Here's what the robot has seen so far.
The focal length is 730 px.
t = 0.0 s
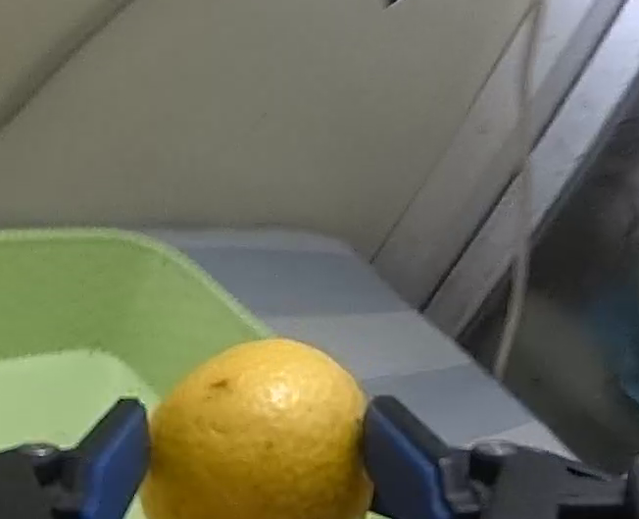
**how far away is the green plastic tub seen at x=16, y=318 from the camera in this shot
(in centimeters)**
27.7 centimeters or so.

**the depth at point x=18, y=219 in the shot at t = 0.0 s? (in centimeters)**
Roughly 39.0 centimeters.

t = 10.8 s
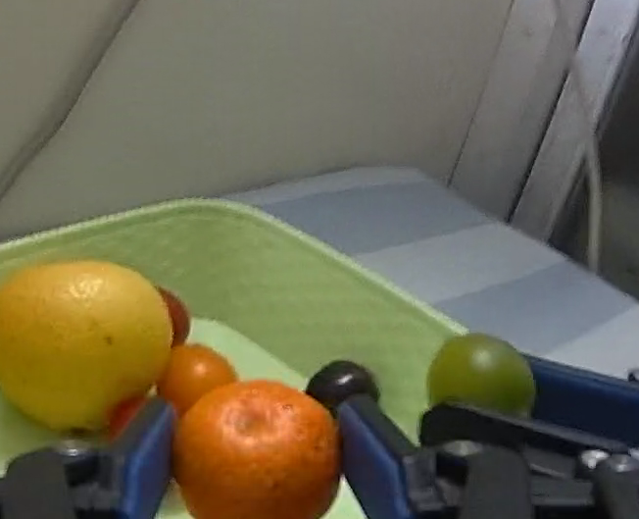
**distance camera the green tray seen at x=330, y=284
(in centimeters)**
Roughly 30.5 centimeters.

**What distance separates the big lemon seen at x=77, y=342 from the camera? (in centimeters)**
It's 21.7 centimeters away.

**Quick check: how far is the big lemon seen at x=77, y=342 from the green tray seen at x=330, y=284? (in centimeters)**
Looks like 12.0 centimeters.

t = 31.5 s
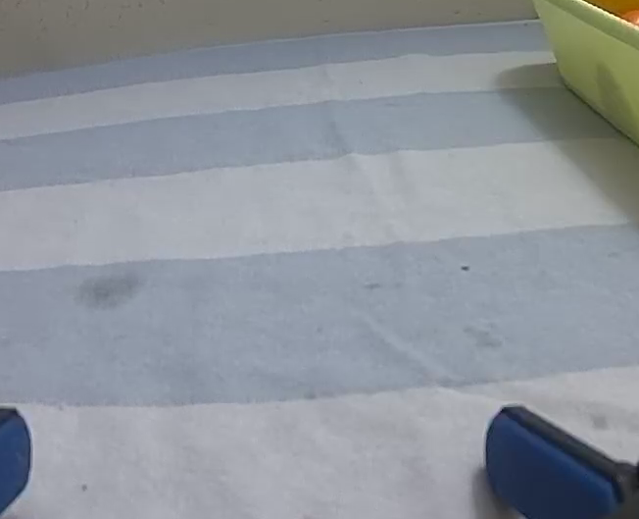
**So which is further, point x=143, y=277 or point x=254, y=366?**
Looks like point x=143, y=277.

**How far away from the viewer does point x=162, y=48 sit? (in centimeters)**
I'd say 43.6 centimeters.

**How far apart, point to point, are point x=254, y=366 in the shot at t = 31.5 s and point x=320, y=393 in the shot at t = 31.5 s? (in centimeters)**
Around 2.1 centimeters, point to point.

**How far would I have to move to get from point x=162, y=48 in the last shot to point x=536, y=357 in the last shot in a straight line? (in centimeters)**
It comes to 33.7 centimeters.

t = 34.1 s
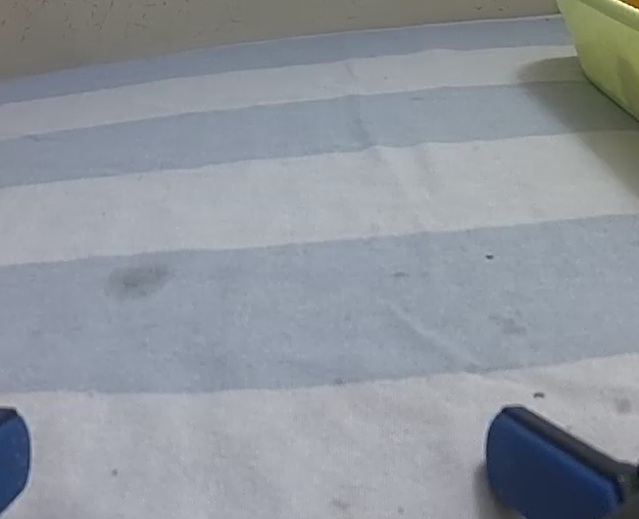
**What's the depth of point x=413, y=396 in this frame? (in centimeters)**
Somewhere near 17.3 centimeters.

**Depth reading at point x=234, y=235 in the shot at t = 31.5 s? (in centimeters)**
Somewhere near 23.9 centimeters.

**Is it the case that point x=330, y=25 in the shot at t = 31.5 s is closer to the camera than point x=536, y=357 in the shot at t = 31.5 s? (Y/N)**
N

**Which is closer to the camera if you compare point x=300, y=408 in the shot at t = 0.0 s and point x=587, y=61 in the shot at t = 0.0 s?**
Point x=300, y=408 in the shot at t = 0.0 s is closer.

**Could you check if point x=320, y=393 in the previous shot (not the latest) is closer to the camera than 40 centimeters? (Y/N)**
Y

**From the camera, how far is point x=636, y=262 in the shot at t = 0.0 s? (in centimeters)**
57.4 centimeters from the camera.

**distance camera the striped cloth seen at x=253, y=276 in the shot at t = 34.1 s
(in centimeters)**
About 22.0 centimeters.

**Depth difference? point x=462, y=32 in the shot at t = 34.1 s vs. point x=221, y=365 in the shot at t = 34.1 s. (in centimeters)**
Point x=462, y=32 in the shot at t = 34.1 s sits 21.5 centimeters further back.

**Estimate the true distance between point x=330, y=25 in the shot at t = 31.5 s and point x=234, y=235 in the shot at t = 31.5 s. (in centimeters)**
I get 24.7 centimeters.

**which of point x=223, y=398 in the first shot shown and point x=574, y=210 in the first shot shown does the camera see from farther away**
Point x=574, y=210 in the first shot shown is the more distant one.

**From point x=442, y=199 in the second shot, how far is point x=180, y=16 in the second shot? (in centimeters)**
Around 24.2 centimeters, point to point.

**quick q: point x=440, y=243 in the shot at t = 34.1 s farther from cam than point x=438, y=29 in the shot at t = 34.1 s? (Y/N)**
N

